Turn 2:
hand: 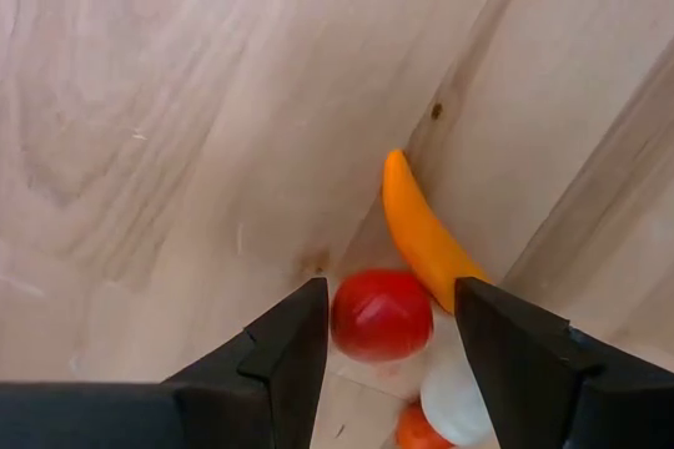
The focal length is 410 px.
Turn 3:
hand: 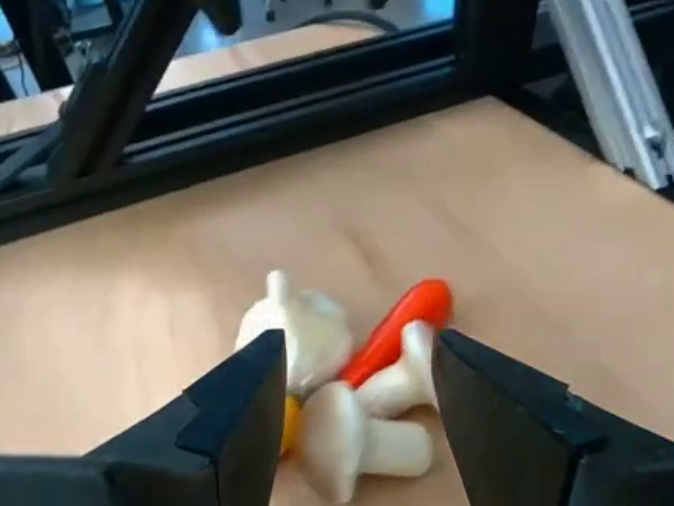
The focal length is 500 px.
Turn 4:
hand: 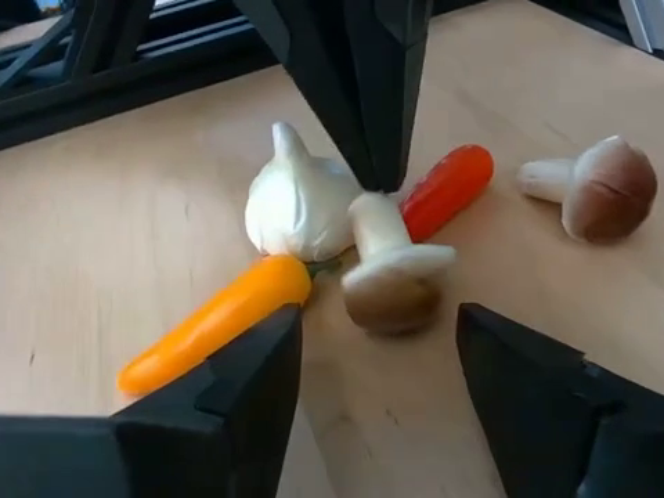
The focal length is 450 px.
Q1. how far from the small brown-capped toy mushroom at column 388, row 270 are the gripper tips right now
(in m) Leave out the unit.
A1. 0.017

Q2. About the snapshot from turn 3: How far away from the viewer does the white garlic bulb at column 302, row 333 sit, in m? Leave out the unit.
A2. 0.144

